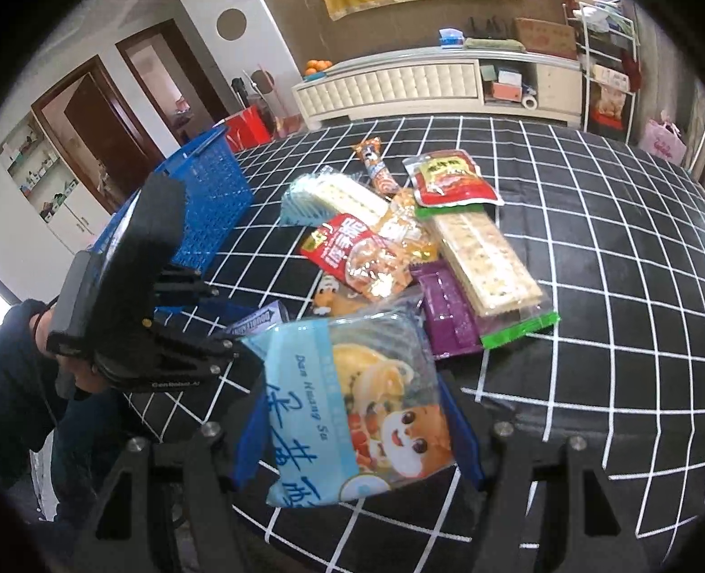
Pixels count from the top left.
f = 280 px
**Question:** Check which of the spot at pixel [204, 125] and the light-blue snack bag at [351, 402] is farther from the camera.
**Answer:** Looks like the spot at pixel [204, 125].

**Question:** Do you think the spot at pixel [371, 159] or the spot at pixel [526, 204] is closer to the camera?
**Answer:** The closer one is the spot at pixel [526, 204].

**Question:** Report the depth value at the spot at pixel [274, 309].
**Answer:** 21.5 centimetres, roughly.

